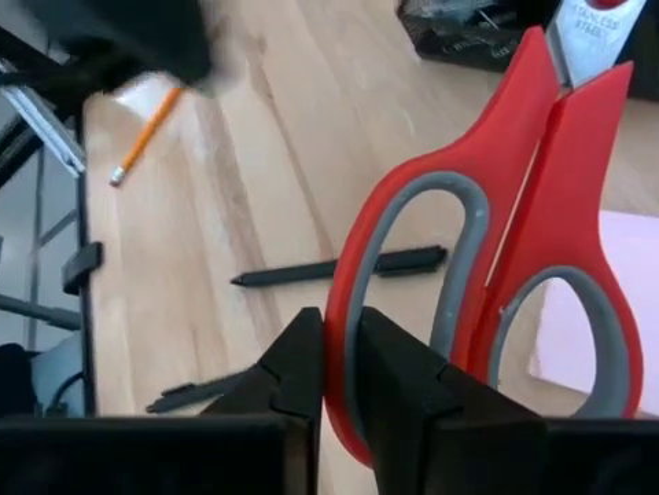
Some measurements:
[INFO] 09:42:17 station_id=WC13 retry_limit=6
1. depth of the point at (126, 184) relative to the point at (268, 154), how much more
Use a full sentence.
The extra depth of the point at (126, 184) over the point at (268, 154) is 86 millimetres.
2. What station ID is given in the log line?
The station ID is WC13.
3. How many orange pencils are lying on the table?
Just one
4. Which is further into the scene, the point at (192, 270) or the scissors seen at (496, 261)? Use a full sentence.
In terms of distance to the camera, between the point at (192, 270) and the scissors seen at (496, 261) the larger belongs to the point at (192, 270).
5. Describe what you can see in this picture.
A black gripper is at a pair of scissors with red and grey handles above a light wooden table, where there are black pens, an orange pencil, a pale pink paper-like item and a dark container.
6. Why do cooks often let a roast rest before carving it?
Resting lets the juices settle back into the meat so that less runs out when it is cut.
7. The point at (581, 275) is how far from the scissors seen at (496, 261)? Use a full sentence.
The direct distance between the scissors seen at (496, 261) and the point at (581, 275) works out to 21 millimetres.
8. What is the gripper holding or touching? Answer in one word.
Scissors
